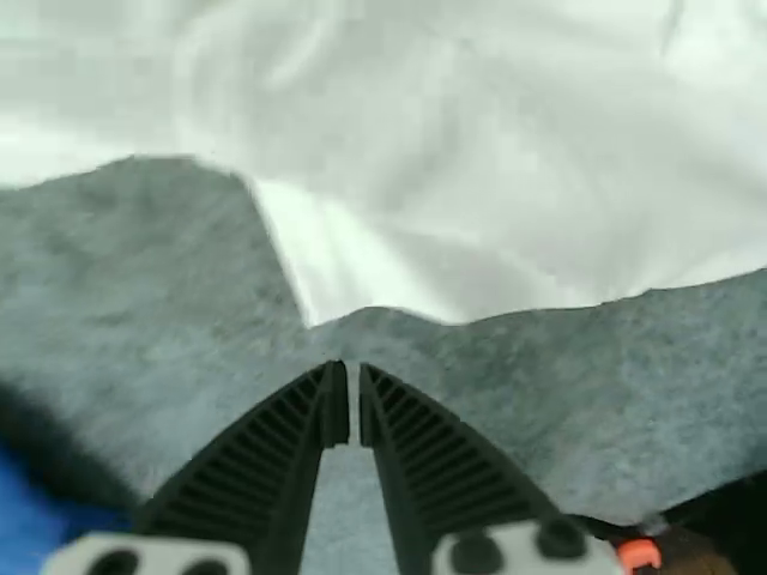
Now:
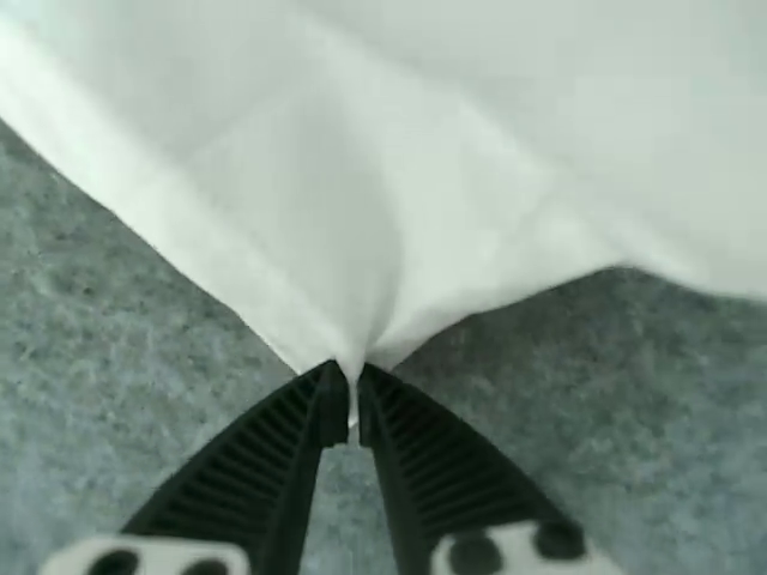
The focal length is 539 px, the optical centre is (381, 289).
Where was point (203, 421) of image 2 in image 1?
hidden
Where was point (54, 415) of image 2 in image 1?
[227, 370]
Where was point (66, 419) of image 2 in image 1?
[235, 373]
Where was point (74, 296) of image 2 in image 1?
[268, 298]
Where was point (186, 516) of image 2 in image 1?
on the gripper
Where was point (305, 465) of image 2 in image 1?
on the gripper
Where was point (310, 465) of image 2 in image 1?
on the gripper
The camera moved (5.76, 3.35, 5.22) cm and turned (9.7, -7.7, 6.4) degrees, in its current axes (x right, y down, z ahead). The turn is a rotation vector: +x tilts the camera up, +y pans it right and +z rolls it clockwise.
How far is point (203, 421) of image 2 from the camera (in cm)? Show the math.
Match in image 1: hidden, so can't triangulate
Depth ≈ 13.5 cm
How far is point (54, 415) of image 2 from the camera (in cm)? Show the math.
Match in image 1: (227, 370)
Lens distortion: small
Corrected for the turn = (227, 370) rotated by (-9.7, 7.7, -6.4) degrees = (313, 476)
Disparity in x = 313 - 54 = 259 px
Pixels from centre = 313 - 381 = -68 px
Depth = (focal length · move right - pixels from centre · move ahead) / disparity = (539 · 5.76 - (-68) · 5.22) / 259 = (3104.64 - (-354.96)) / 259 = 3459.6 / 259 = 13.4 cm
